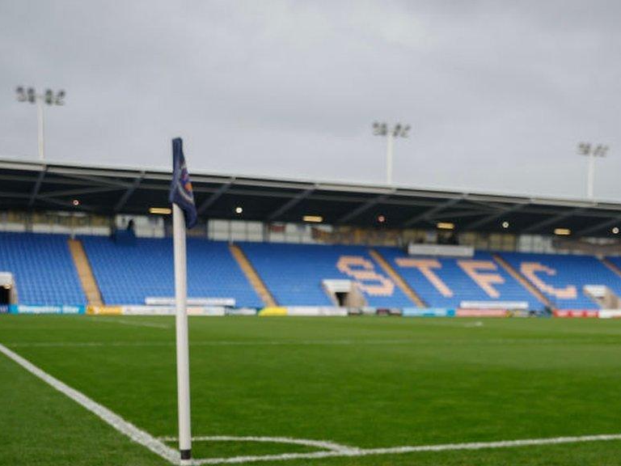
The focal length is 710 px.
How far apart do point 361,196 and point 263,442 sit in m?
42.7

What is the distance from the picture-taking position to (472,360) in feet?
49.2

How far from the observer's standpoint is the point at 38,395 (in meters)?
9.04

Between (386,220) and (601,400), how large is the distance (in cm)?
4710

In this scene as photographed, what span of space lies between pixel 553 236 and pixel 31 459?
6264cm

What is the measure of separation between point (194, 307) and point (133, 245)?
9.15m

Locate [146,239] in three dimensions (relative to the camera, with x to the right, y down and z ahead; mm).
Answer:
(-12064, 507, 52358)

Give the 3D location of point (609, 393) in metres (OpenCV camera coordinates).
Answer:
(4.16, 2.24, 10.04)

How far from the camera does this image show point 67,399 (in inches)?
343

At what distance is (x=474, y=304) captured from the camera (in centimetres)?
5166

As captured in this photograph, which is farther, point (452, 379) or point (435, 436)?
point (452, 379)

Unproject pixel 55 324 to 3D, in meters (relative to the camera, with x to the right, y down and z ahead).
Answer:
(-10.39, 3.71, 28.87)

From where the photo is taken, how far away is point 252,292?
48554 millimetres

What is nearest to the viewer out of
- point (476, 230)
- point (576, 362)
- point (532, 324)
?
point (576, 362)

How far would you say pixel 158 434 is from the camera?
21.8 feet

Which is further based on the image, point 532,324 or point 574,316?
point 574,316

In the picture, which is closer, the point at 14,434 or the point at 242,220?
the point at 14,434

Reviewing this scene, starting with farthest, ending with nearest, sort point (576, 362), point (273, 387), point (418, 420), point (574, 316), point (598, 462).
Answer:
point (574, 316), point (576, 362), point (273, 387), point (418, 420), point (598, 462)

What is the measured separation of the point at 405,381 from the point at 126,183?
35231mm

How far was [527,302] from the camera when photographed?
53.6 metres

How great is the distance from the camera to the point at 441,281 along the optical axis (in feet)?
180

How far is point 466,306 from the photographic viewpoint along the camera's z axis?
51.4m

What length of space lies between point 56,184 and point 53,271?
5.87 metres
